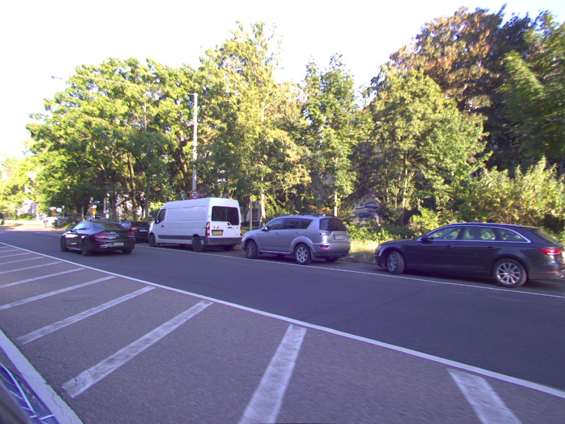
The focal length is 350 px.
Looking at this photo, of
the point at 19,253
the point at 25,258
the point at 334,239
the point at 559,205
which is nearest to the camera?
the point at 334,239

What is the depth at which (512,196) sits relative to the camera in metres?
12.7

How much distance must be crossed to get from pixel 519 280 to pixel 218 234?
11768 mm

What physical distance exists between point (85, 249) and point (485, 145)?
1737cm

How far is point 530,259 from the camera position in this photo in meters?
7.44

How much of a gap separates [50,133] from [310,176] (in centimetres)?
2110

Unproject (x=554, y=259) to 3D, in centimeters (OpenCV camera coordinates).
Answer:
(581, 97, 726)

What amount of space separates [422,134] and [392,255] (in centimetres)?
1142

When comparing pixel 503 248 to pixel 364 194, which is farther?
pixel 364 194

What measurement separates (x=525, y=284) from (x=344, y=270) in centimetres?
483

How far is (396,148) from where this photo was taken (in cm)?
2089

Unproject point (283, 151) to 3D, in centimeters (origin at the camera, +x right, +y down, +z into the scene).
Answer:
(6, -321, 1908)

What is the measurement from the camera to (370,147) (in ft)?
68.0

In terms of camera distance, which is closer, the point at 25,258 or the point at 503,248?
the point at 503,248

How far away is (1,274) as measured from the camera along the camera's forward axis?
10.4 meters

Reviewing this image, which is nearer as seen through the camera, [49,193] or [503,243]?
[503,243]

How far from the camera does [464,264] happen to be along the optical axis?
8.29m

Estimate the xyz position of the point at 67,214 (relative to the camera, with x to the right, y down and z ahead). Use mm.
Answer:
(-35824, 403, 60635)

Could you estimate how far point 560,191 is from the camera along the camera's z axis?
12.5 meters

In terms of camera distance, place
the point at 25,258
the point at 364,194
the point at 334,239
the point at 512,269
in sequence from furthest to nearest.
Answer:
the point at 364,194 → the point at 25,258 → the point at 334,239 → the point at 512,269

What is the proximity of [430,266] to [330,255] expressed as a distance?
10.8 feet

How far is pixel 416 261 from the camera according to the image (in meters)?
9.13

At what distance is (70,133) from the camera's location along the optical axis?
2737cm
